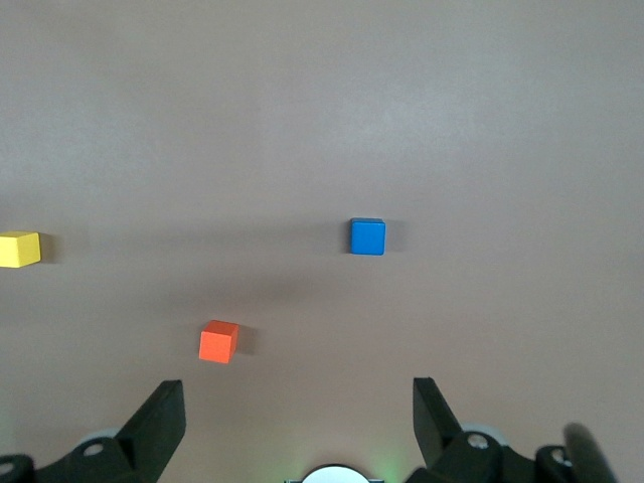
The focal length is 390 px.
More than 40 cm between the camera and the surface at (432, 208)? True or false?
true
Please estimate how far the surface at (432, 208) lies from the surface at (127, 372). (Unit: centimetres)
60.7 cm
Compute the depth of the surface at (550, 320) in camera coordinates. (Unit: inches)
25.4 in
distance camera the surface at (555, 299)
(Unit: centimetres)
63.8 cm
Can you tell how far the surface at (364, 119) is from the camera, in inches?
23.5 in
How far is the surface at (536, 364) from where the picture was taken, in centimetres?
66.2 cm
